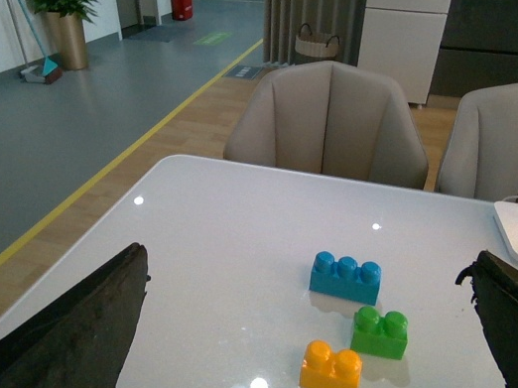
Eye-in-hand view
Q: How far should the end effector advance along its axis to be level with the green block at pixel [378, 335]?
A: 23.1 centimeters from the fingertips.
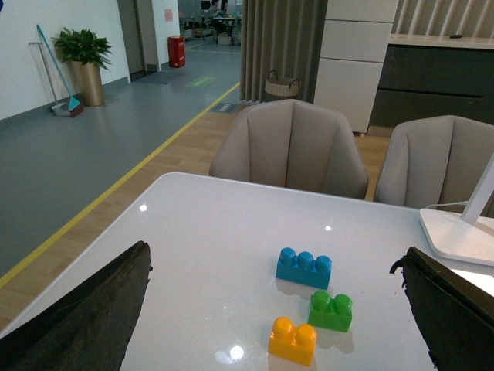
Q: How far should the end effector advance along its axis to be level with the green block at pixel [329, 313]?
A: 23.1 centimeters from the fingertips.
